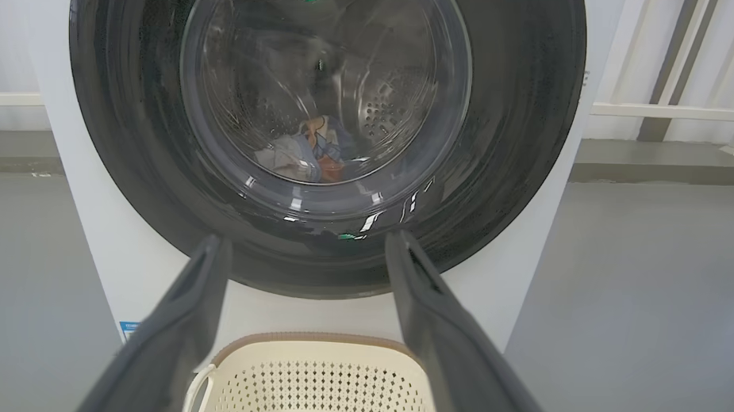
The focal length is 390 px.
<question>What depth would a depth sensor at the camera report for the surface at column 631, row 376? No need to be exact.</question>
<answer>68cm</answer>
<question>how far apart the surface at column 616, row 102 and the surface at column 163, row 123
No need to be exact.</question>
<answer>147cm</answer>
<question>Depth order question: does the surface at column 163, row 123 come after the surface at column 597, row 294 going away from the camera? Reply YES or NO.</question>
<answer>NO</answer>
<question>What depth would a depth sensor at the camera report for the surface at column 236, row 405? No need to be exact.</question>
<answer>51cm</answer>
<question>Say which is nearer to the lens: the surface at column 590, row 337 or the surface at column 616, row 102.</question>
<answer>The surface at column 590, row 337</answer>
